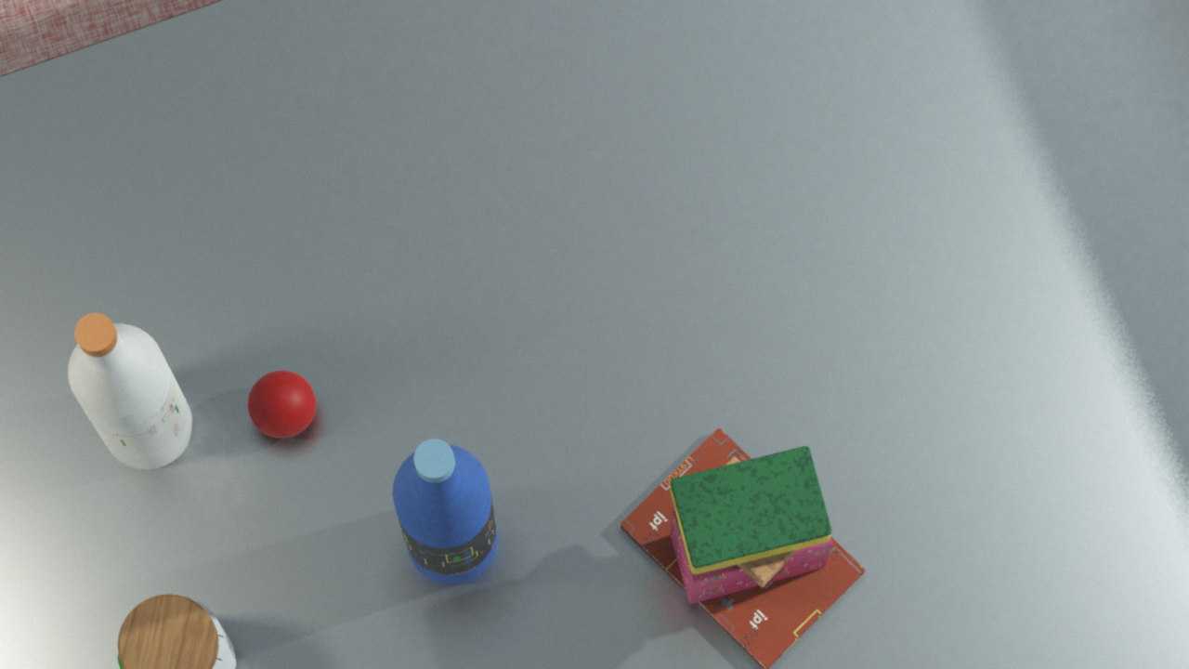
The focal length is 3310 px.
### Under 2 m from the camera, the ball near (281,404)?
no

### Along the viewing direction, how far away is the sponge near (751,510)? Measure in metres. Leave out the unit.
2.59

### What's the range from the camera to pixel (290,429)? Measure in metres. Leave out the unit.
2.74

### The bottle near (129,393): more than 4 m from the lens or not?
no

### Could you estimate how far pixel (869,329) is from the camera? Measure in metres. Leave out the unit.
2.80

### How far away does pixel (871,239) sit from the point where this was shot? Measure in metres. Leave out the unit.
2.82

